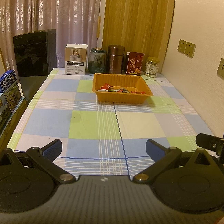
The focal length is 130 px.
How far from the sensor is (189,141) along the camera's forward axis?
1.439 feet

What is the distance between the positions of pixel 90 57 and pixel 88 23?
93.7 cm

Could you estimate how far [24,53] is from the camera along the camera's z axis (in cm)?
77.9

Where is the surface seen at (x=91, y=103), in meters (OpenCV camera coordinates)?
(-0.091, -0.039, 0.566)

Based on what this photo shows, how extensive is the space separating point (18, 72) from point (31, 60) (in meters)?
0.181

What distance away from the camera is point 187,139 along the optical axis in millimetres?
448

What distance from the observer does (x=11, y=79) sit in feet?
2.447

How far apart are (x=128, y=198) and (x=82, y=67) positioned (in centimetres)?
79.8

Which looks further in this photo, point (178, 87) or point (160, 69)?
point (160, 69)

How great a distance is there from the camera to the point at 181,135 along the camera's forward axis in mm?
463

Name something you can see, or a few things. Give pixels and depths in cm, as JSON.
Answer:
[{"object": "checked tablecloth", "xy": [90, 120], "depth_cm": 47.8}, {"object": "orange ribbed plastic tray", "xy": [122, 99], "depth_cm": 57.3}]

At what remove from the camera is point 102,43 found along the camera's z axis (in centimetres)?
79.2

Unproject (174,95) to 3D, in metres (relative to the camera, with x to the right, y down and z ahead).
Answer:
(0.383, -0.095, 0.720)

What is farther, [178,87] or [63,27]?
[63,27]

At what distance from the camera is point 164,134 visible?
0.462 meters

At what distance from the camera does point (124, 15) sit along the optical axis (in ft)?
2.215

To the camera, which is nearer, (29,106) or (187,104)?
(29,106)

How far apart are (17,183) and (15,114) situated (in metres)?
1.054
